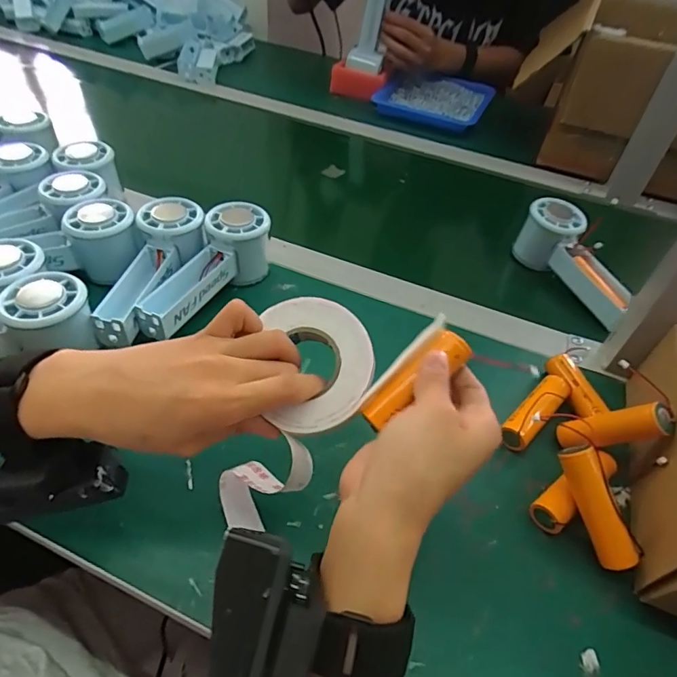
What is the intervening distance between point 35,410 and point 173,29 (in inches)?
36.11

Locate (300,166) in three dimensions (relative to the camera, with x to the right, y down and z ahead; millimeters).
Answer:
(-76, -342, 935)

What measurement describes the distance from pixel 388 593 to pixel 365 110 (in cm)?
75.8

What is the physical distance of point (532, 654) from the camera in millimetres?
260

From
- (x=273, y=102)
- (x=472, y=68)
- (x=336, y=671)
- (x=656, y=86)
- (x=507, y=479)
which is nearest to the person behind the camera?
(x=336, y=671)

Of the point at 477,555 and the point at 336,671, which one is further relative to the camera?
the point at 477,555

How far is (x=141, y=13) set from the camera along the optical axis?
2.935 ft

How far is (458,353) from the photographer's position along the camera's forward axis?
0.888ft

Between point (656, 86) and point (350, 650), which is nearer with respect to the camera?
point (350, 650)

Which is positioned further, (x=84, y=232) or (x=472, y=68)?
(x=472, y=68)

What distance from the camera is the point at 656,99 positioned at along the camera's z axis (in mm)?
568

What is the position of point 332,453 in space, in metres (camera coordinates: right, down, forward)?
(-0.004, 0.083, 0.338)

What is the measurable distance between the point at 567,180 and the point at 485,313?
1.153 feet

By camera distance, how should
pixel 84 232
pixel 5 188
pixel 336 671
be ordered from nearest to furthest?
pixel 336 671 → pixel 84 232 → pixel 5 188

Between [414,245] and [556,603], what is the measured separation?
0.848 metres

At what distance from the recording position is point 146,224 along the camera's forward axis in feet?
1.330

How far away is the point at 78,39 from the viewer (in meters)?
0.889

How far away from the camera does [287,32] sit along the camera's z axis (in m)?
0.998

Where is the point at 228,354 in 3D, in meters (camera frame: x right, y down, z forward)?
(-0.058, 0.008, 0.250)

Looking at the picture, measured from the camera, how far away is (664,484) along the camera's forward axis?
291 millimetres

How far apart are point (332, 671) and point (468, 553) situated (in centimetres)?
13.1

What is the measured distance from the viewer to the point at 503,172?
26.69 inches

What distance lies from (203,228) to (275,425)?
238mm
